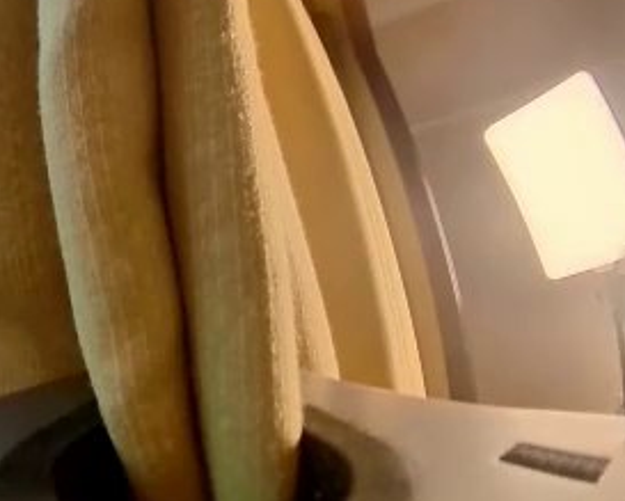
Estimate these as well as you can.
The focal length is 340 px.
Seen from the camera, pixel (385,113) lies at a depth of 97.2 centimetres.
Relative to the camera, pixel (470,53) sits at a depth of 151.0 centimetres.
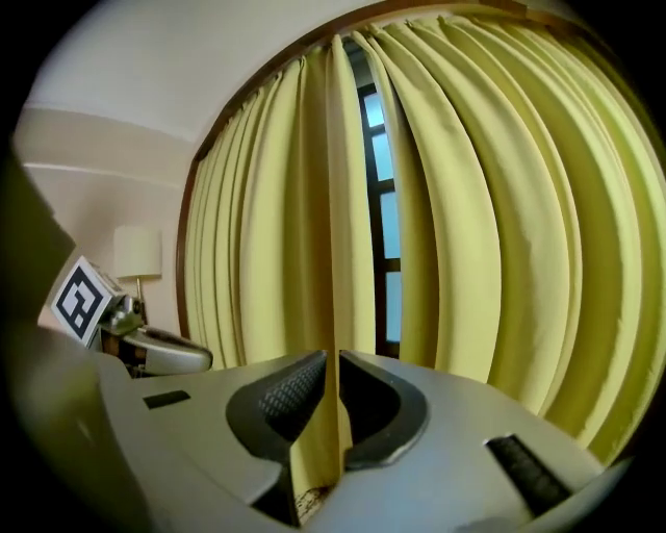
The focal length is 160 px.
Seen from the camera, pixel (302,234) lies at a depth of 42.7 centimetres.
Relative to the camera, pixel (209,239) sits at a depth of 65.9 centimetres.
